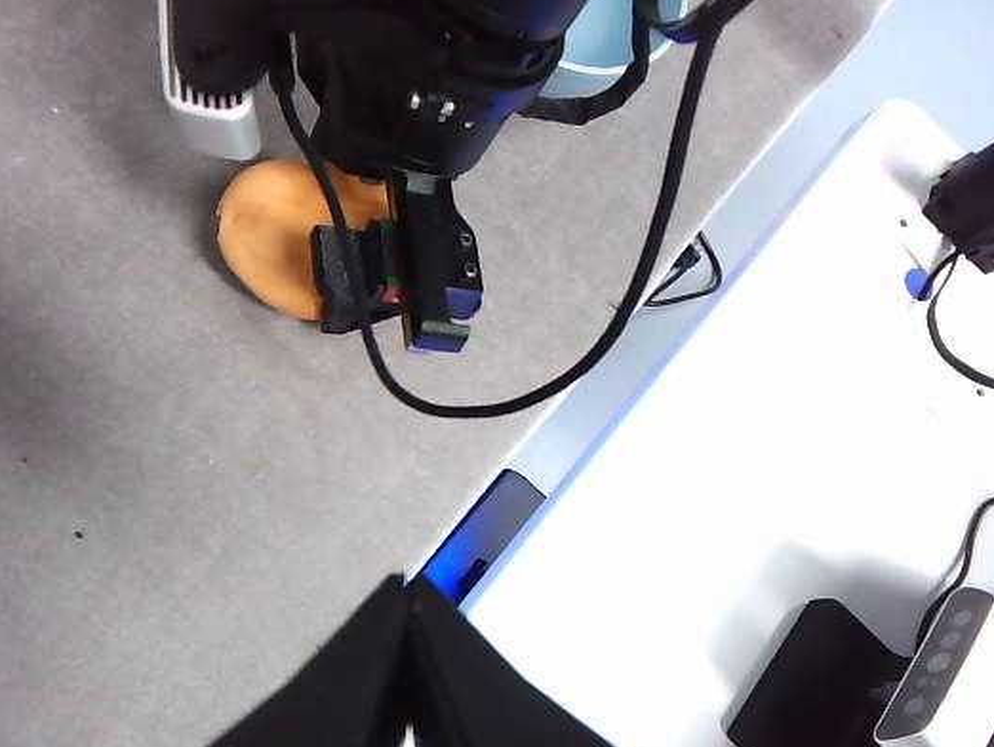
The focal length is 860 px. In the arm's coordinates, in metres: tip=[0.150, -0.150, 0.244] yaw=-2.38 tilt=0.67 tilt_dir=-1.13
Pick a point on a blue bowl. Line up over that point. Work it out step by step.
Blue bowl: at (593, 69)
Where the gripper would land: (267, 657)
Gap right in the image: about 0.135 m
Gap up in the image: about 0.261 m
Image right, in the arm's axes = (cos(yaw), sin(yaw)) = (cos(-2.38), sin(-2.38)) = (-0.724, -0.690)
Image up, in the arm's axes = (-sin(yaw), cos(yaw)) = (0.690, -0.724)
Move = gap right * image right + gap up * image up = 0.135 * (-0.724, -0.690) + 0.261 * (0.690, -0.724) = (0.082, -0.282) m
Goal = tip + move = (0.150, -0.150) + (0.082, -0.282) = (0.232, -0.432) m
Length of the move = sqrt(0.082^2 + (-0.282)^2) = 0.294 m
Already lined up (within 0.02 m)? 0.294 >= 0.02, so no
